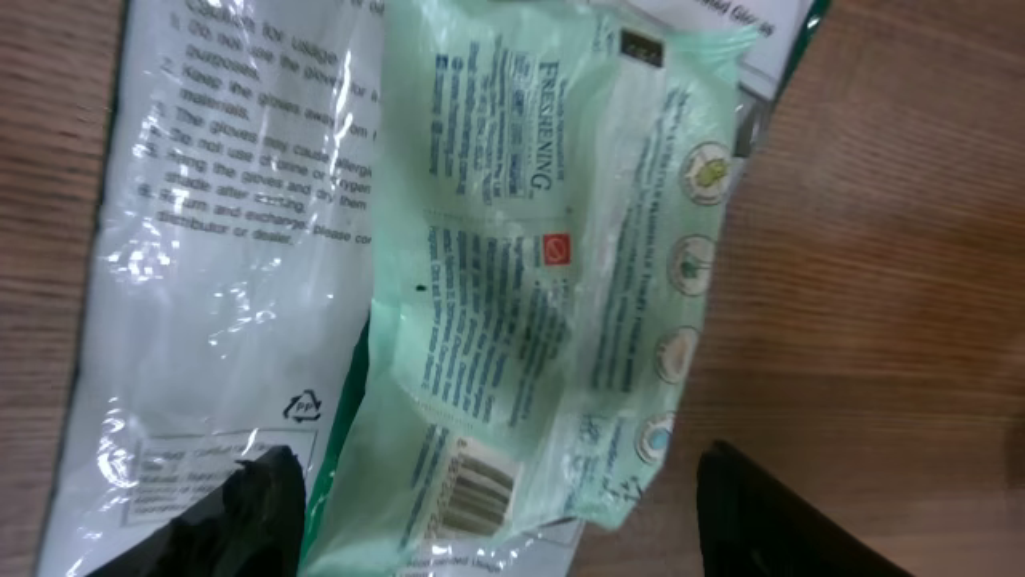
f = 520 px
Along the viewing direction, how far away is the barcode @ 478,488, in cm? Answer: 10.4 centimeters.
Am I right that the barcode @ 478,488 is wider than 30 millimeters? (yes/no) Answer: No
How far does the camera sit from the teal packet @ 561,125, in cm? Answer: About 8.7 centimeters.
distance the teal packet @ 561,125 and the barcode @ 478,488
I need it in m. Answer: It's about 0.071 meters.
